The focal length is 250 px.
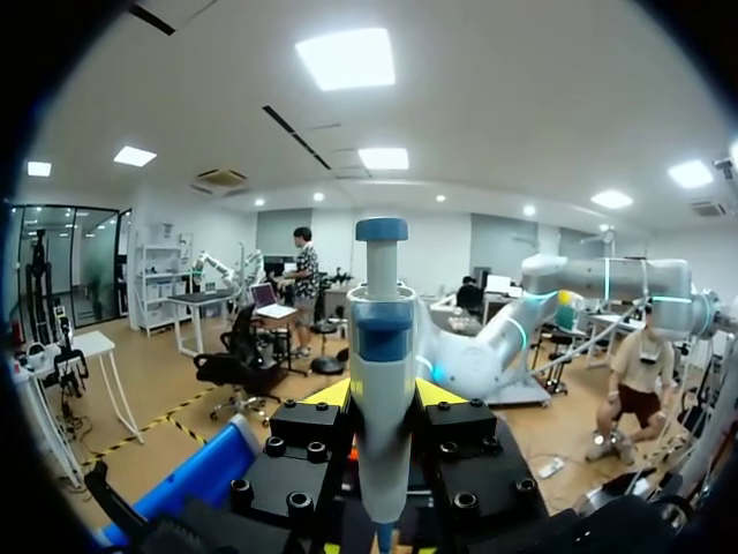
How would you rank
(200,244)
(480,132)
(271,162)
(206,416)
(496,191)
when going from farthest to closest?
(200,244) > (496,191) > (271,162) > (480,132) > (206,416)

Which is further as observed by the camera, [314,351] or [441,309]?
[314,351]

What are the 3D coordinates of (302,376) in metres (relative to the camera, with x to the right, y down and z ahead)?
(-0.855, 0.958, 2.459)

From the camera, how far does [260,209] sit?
538.7 centimetres

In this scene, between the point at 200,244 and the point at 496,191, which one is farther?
the point at 200,244

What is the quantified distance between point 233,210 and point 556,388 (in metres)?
6.957

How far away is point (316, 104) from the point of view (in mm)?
1639

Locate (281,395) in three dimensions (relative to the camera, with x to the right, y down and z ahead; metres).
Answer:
(-0.930, 0.998, 2.014)

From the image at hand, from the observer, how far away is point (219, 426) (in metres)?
1.349

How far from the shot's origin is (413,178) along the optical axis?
3.576 meters

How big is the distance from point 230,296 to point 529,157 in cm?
415.3

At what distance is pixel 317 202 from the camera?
500.7cm

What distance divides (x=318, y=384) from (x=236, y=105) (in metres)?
2.827

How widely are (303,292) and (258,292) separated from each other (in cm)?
76.6

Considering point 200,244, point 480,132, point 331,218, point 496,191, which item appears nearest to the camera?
point 480,132

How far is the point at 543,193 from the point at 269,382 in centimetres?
472.3

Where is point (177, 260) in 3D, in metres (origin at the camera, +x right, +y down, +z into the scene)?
(-3.908, -0.551, 3.460)

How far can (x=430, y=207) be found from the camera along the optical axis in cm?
504.6

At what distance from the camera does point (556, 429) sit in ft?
4.721

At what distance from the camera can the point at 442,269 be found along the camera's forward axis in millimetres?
5267

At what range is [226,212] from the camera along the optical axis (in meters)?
4.718

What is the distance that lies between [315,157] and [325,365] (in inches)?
101.23

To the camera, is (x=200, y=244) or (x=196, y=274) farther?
(x=200, y=244)
